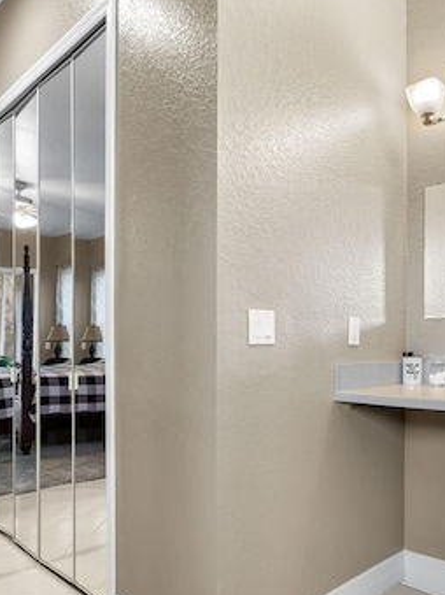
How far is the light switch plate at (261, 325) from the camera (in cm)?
160.1
